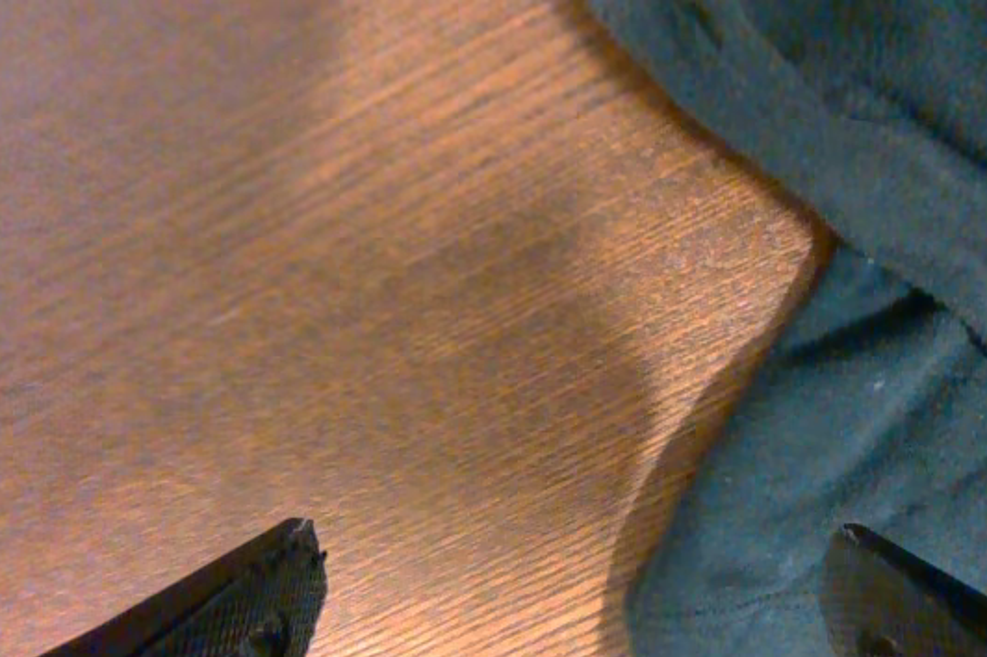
TCP lateral offset to the fabric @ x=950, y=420: 88 mm to the right
the fabric along-axis distance ahead of gripper: 46 mm
